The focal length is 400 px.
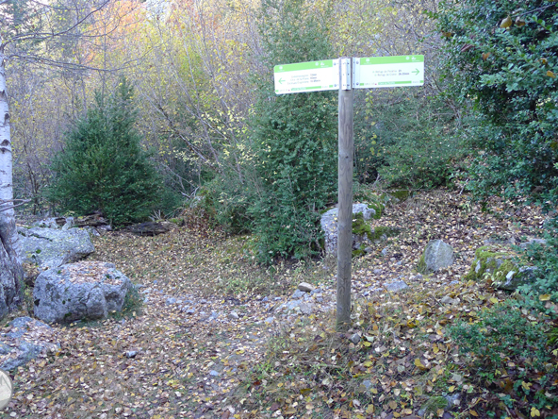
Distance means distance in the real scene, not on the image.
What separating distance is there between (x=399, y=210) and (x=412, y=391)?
489 centimetres

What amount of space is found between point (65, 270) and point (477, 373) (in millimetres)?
5615

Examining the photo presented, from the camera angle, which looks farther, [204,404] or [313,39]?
[313,39]

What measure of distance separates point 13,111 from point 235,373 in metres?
12.8

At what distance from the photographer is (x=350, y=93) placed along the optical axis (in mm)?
3614

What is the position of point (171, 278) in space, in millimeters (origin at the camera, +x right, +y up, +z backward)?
(-2241, -1437, -8287)

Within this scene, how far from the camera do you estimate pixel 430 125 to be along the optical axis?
8759 millimetres

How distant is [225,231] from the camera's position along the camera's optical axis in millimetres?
10047

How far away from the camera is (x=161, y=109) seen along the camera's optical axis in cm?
1309

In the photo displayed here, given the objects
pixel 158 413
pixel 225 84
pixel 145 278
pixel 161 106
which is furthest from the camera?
pixel 161 106

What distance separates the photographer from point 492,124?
117 inches

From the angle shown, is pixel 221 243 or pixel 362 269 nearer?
pixel 362 269

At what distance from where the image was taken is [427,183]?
7944 millimetres

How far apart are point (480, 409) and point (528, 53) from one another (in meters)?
2.42

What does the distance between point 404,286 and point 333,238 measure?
2084mm

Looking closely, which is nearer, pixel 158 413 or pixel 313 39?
pixel 158 413

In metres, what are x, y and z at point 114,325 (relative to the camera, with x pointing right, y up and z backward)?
(-2.32, -1.63, -5.62)

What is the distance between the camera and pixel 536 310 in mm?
2747

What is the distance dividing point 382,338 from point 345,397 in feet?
2.28

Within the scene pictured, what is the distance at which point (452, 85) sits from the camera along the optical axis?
326 cm

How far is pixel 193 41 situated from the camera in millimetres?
12335

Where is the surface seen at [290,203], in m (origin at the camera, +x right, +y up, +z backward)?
(0.21, 0.11, -7.30)

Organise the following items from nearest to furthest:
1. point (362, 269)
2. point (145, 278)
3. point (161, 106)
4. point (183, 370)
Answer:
1. point (183, 370)
2. point (362, 269)
3. point (145, 278)
4. point (161, 106)
